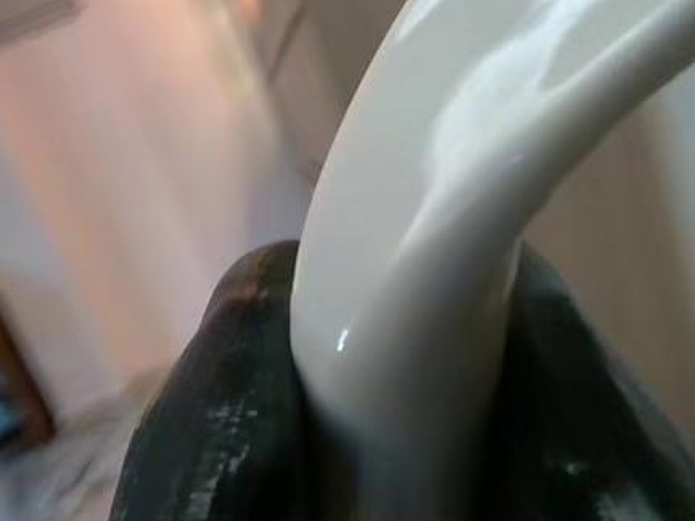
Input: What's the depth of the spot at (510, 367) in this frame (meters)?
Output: about 0.062 meters
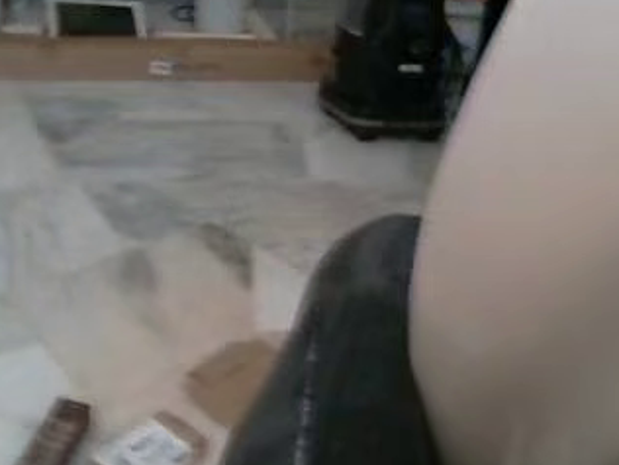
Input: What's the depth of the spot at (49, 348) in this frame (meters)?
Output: about 1.222 meters
